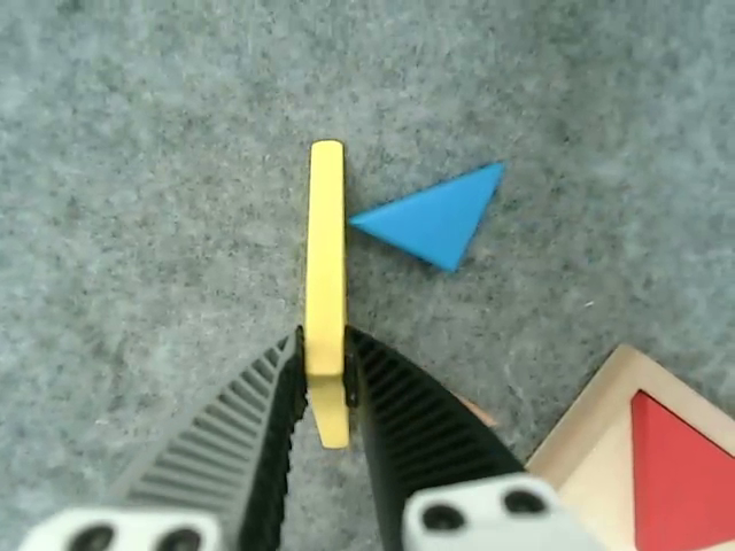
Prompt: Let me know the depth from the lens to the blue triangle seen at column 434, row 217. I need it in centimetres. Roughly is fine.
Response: About 13 centimetres

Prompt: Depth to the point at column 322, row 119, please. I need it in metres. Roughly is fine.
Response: About 0.13 metres

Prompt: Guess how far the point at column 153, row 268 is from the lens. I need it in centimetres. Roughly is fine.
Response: About 14 centimetres

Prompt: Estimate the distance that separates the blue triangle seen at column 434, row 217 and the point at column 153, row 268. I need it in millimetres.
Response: About 75 millimetres

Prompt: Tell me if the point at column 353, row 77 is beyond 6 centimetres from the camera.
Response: Yes

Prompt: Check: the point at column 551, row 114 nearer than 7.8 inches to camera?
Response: Yes

